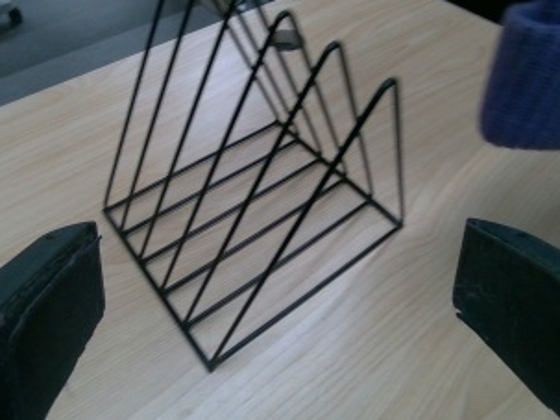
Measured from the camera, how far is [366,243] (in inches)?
12.94

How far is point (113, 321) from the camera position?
269 millimetres

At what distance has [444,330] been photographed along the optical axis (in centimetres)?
29.1

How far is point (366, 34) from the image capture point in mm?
524

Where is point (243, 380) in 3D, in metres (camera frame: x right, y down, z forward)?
(-0.024, 0.110, 0.257)

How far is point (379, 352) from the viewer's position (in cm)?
27.7

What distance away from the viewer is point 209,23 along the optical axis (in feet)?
5.276

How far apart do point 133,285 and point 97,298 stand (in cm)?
21.4

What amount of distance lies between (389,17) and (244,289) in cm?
44.3

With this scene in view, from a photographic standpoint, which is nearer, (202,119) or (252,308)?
(252,308)

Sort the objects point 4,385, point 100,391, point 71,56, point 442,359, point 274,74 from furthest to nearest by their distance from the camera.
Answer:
point 71,56 → point 274,74 → point 442,359 → point 100,391 → point 4,385

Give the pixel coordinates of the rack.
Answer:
[261,191]

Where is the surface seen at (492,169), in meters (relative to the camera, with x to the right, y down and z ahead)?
(0.195, -0.038, 0.393)

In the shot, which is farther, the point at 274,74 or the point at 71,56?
the point at 71,56

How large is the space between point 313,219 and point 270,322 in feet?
0.318

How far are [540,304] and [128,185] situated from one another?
0.326m

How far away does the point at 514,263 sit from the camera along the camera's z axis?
72 millimetres

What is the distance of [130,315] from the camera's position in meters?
0.273
